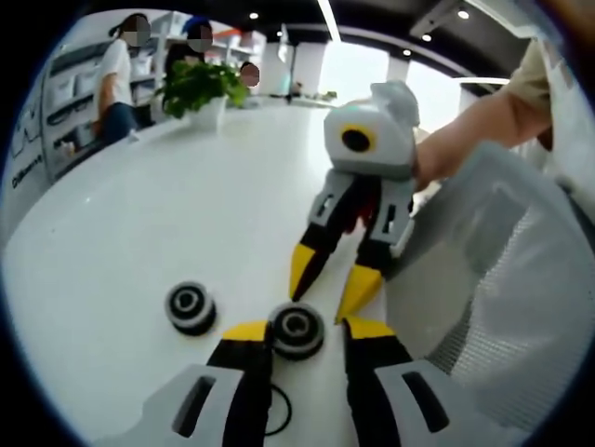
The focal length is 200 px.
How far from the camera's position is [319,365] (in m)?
0.123

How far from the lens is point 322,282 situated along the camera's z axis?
18.6 cm

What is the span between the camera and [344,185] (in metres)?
0.179

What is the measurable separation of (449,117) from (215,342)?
567.6cm

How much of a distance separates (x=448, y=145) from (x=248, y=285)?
29.2cm

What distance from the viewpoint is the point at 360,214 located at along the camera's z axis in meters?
0.201

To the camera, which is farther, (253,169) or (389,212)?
(253,169)

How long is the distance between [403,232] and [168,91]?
79.8 cm

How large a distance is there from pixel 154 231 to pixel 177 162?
10.05 inches

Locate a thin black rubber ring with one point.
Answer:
(271, 410)

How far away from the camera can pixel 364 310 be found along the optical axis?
0.543 ft

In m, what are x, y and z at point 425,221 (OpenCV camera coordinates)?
(0.141, -0.010, 0.200)

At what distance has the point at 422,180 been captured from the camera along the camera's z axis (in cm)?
19.7

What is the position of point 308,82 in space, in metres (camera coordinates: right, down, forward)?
(0.095, -3.596, 3.883)

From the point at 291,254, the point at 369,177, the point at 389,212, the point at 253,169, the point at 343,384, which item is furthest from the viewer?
the point at 253,169

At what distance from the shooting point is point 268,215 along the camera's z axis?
0.255 meters

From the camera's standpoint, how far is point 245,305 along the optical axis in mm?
155

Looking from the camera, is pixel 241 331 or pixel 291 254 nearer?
pixel 241 331

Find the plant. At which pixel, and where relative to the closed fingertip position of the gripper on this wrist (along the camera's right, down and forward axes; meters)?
(200, 88), offset (-0.356, -0.534, 0.361)
